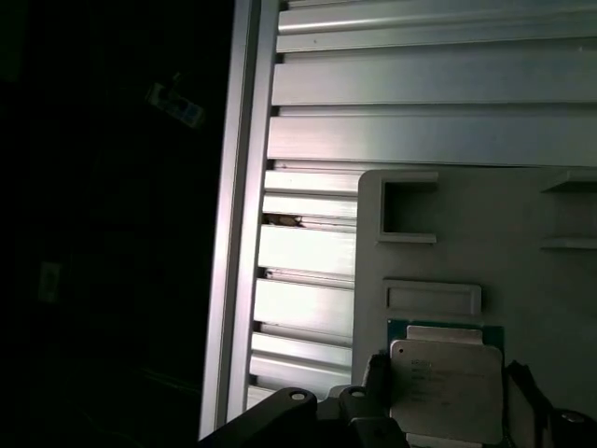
What is the depth value of the cpu at x=446, y=379? Use cm. 15.8
Estimate the camera's range to pixel x=387, y=185. Use cm. 20.6
Camera-to-grey fixture plate at x=522, y=234 range? Use cm. 19.1
What depth would a depth sensor at the camera report for pixel x=175, y=72? Use cm. 122.8
From the camera, how far is pixel x=557, y=119? Use cm. 19.5
I need the actual distance from the cpu at x=446, y=379 to pixel x=418, y=119, not the on-screen one. Use cm. 14.3
Pixel x=431, y=214 nearer to the lens than pixel x=218, y=357? yes
I'd like to know the distance between pixel x=342, y=306 and the grey fixture plate at x=522, y=234. Use cm. 10.7
